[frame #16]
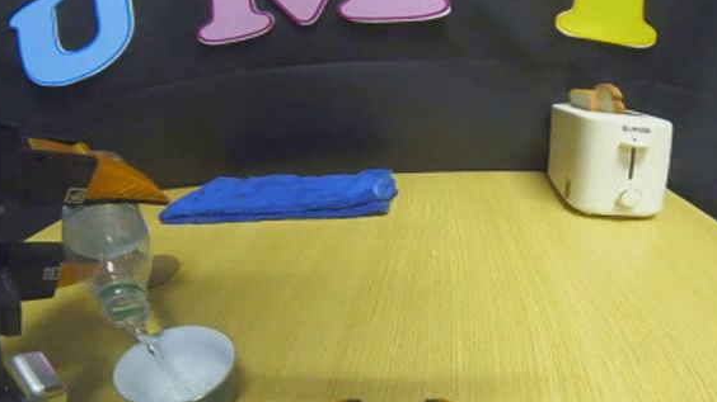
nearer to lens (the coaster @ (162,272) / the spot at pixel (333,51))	coaster @ (162,272)
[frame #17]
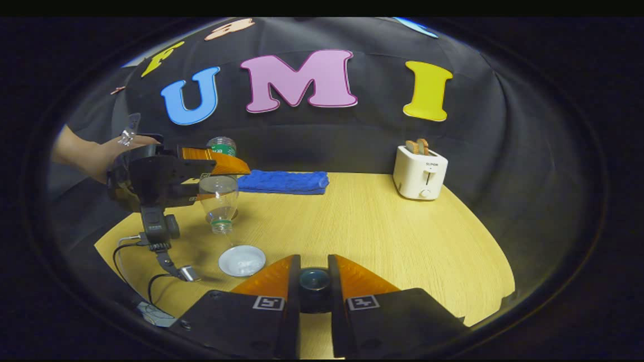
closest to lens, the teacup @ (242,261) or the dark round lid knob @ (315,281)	dark round lid knob
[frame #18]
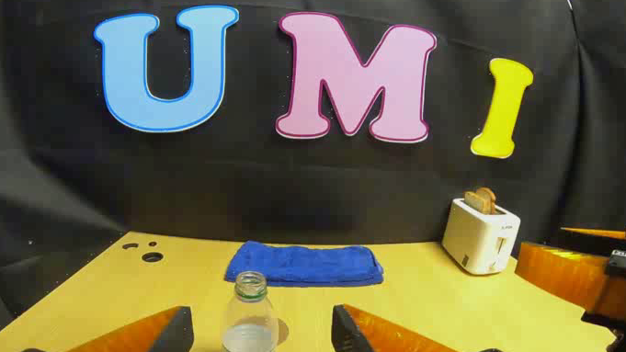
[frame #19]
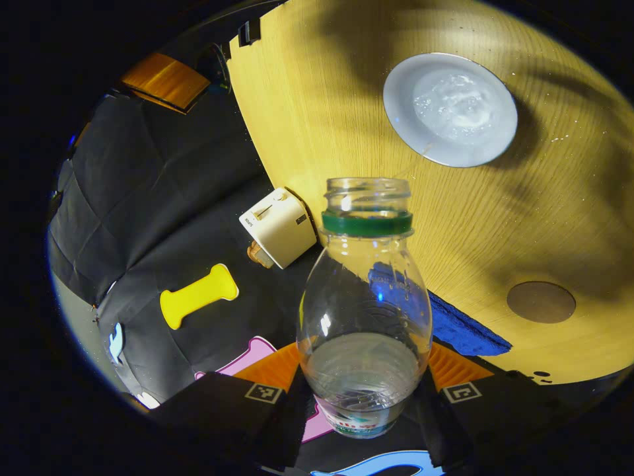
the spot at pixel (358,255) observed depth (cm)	8
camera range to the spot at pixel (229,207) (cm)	55
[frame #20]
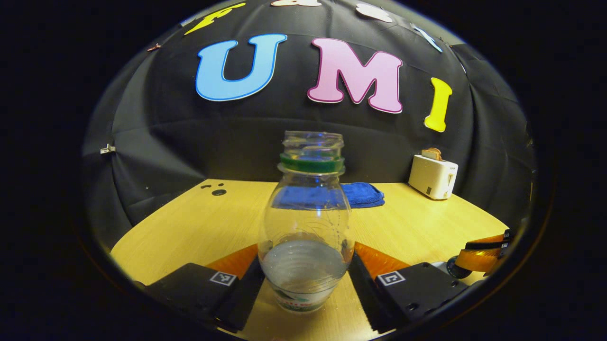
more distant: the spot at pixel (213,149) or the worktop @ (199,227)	spot at pixel (213,149)
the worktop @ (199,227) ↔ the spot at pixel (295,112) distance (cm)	42
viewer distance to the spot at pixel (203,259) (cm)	17
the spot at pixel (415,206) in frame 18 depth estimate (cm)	69
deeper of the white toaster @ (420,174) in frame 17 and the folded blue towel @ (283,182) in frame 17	folded blue towel
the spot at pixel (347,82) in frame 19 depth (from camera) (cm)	17
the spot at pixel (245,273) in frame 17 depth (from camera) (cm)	26
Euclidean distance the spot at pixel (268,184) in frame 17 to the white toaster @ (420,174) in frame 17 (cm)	50
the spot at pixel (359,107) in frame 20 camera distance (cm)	40
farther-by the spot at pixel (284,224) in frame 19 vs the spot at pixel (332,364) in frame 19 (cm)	40
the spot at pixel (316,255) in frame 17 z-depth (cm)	33
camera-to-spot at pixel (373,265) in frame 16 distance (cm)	43
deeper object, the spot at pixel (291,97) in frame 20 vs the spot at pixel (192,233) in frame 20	spot at pixel (291,97) in frame 20
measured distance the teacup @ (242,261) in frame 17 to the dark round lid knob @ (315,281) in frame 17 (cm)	25
